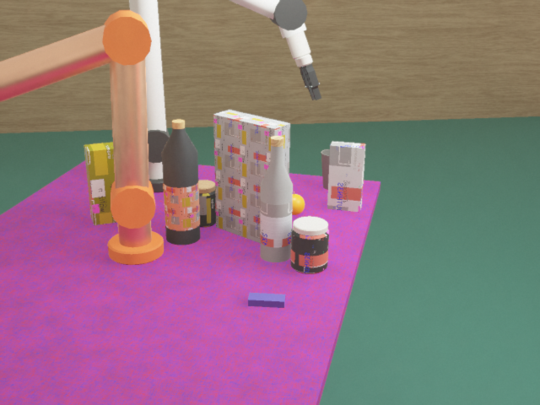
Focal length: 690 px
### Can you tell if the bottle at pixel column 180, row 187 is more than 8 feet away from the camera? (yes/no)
no

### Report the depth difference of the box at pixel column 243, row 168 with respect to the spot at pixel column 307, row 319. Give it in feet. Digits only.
1.0

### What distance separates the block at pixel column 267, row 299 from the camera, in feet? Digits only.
4.8

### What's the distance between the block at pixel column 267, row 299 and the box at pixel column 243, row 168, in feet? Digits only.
1.3

